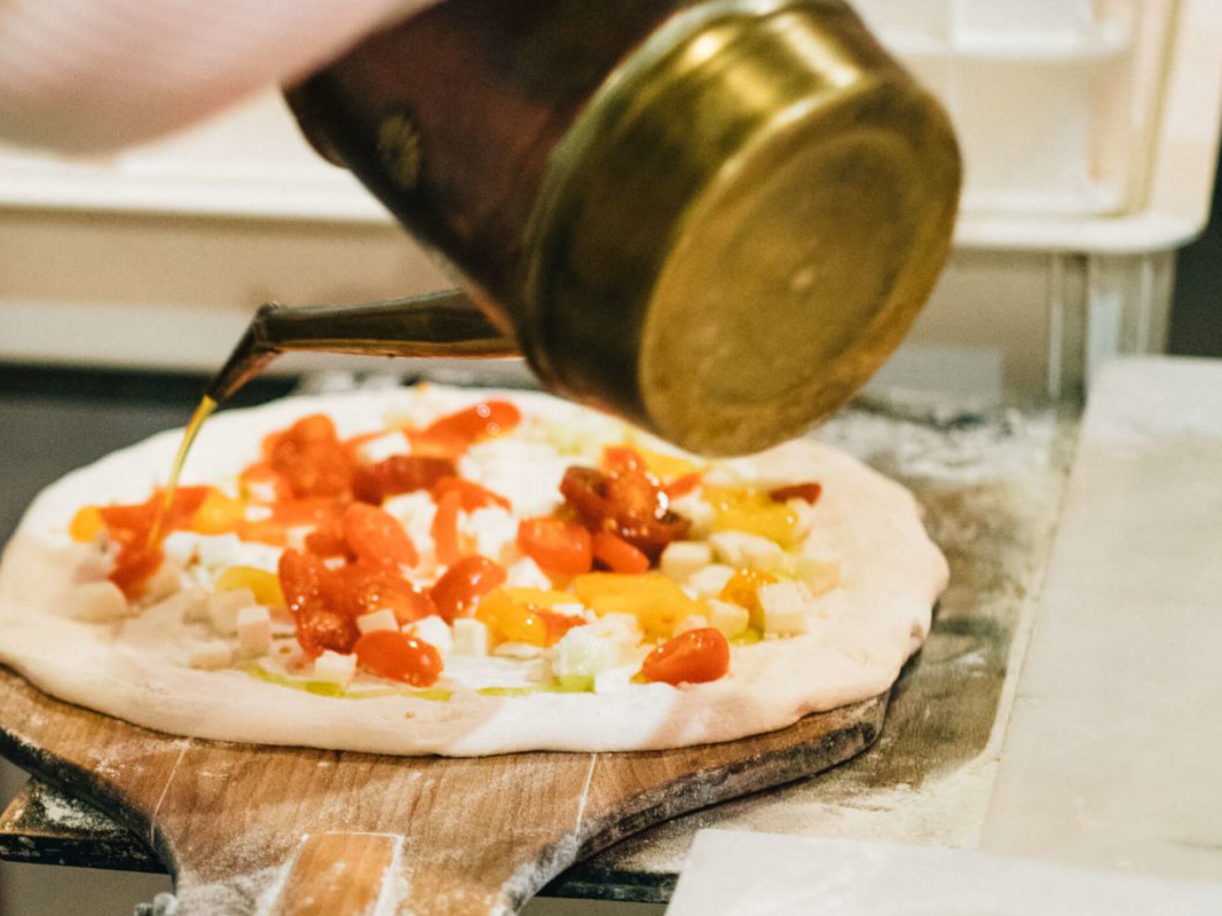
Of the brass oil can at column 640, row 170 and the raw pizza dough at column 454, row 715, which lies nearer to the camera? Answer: The brass oil can is closest.
